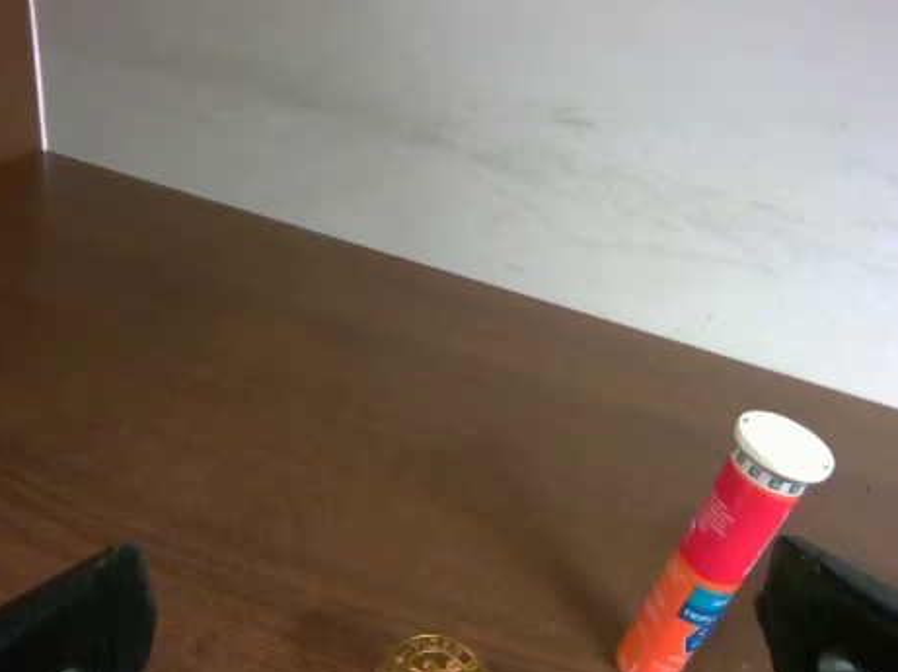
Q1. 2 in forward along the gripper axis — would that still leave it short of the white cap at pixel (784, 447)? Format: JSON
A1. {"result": true}

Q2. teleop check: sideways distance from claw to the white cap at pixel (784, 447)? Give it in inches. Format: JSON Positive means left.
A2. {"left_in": -4.3}

